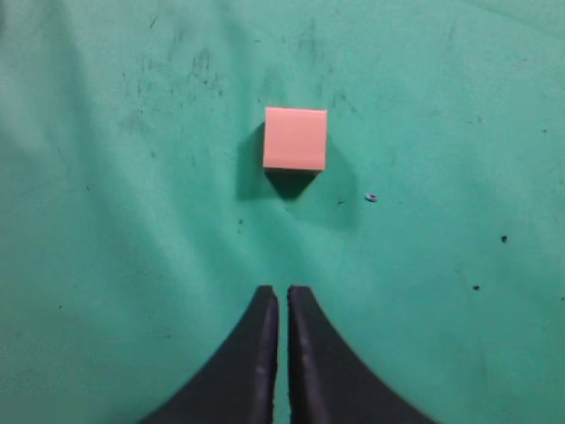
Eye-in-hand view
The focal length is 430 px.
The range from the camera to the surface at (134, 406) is 23.6 centimetres.
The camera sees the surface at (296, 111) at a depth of 21.7 centimetres.
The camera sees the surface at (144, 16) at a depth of 24.4 centimetres.
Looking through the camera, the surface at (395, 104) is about 24.5 centimetres away.
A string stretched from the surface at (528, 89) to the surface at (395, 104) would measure 7.6 centimetres.
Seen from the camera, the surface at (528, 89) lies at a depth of 24.7 centimetres.
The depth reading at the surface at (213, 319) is 23.8 centimetres.
